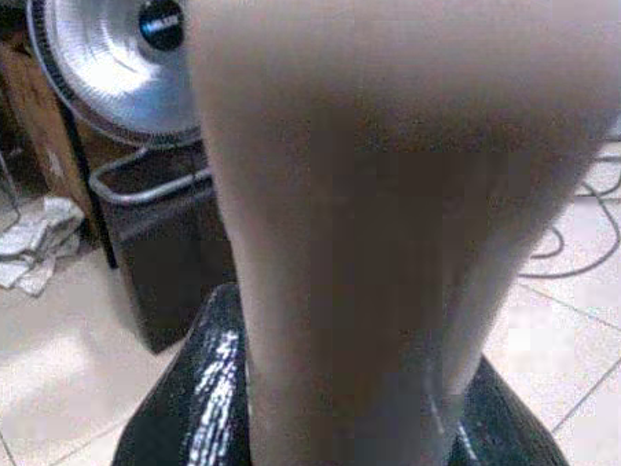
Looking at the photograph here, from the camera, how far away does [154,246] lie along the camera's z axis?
985 mm

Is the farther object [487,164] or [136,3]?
[136,3]

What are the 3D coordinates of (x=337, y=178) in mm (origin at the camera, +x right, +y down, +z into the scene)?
(3, -5, 57)

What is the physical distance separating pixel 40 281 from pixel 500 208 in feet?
4.600

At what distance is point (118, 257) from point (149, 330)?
0.525ft

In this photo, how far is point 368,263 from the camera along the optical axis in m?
0.058

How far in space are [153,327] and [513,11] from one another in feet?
3.501

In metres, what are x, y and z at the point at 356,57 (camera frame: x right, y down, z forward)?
(0.004, -0.017, 0.055)

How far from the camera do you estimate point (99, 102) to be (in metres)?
0.949

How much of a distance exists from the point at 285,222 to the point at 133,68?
99.9 centimetres

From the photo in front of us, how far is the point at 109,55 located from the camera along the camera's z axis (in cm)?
94.3

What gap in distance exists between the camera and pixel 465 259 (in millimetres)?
61

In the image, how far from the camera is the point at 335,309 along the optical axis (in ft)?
0.198

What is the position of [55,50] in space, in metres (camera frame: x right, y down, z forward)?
(-0.418, -0.299, 0.902)

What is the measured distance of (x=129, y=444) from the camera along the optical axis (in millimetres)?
64

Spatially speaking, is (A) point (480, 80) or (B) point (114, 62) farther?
(B) point (114, 62)

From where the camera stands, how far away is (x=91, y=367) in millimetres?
1057

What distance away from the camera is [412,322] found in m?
0.061

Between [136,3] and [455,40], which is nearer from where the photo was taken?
[455,40]

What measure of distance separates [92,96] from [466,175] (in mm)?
991
